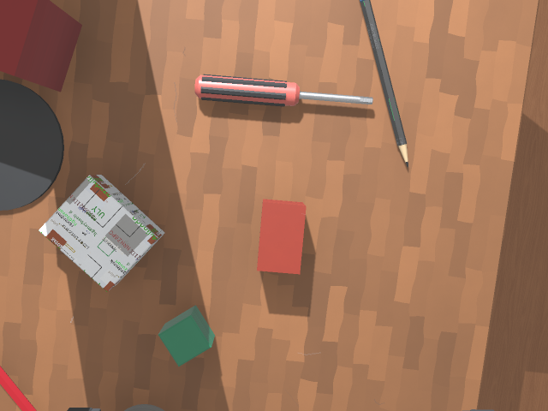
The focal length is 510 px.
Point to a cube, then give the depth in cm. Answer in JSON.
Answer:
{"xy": [187, 336], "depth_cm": 38.1}

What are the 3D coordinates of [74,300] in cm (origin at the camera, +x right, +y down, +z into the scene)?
(-15.8, 7.6, 40.7)

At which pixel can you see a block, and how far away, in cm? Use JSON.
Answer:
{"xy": [281, 236], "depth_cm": 36.8}

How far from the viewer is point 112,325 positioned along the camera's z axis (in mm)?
409

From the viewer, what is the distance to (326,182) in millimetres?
403

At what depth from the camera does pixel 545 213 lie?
136.8 centimetres

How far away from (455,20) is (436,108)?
0.068 m

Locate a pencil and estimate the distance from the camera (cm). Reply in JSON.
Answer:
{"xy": [384, 77], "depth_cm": 39.0}

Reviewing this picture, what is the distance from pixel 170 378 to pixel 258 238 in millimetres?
134

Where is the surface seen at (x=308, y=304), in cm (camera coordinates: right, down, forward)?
(2.8, 7.9, 41.1)

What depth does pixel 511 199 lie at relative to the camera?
1363mm

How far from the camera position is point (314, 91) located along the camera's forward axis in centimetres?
39.7

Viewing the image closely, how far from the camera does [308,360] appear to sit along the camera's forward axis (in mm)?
414

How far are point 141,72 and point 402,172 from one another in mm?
216

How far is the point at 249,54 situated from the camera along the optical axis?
394 mm

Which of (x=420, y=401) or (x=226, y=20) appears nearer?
(x=226, y=20)

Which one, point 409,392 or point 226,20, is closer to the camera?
point 226,20

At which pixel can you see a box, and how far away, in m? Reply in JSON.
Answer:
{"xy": [101, 231], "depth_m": 0.373}

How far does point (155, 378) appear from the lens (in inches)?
16.28

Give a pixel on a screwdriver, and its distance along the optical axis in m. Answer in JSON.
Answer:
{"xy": [262, 92], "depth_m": 0.379}

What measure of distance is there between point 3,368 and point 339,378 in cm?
26.9
